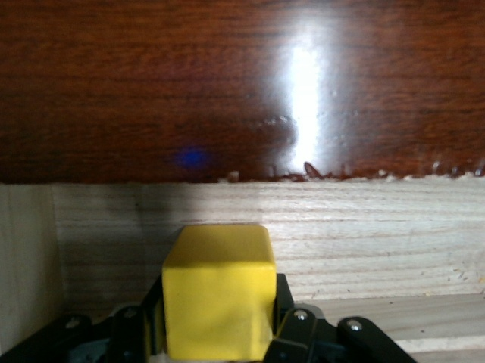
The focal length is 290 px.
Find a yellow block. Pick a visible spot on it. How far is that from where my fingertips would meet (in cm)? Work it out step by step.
Where the fingertips would meet: at (225, 289), depth ~ 16.4 cm
Yellow block: at (220, 268), depth ~ 12.6 cm
Ahead = object depth - fingertip depth = 12.6 - 16.4 = -3.8 cm
Right of the fingertips ~ 0.0 cm
Down from the fingertips ~ -2.3 cm
Total distance = sqrt(ahead**2 + right**2 + down**2) = sqrt((-3.8)**2 + 0.0**2 + (-2.3)**2) = 4.4 cm
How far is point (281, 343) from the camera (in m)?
0.092
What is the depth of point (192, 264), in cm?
12.7
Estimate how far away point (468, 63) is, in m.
0.080
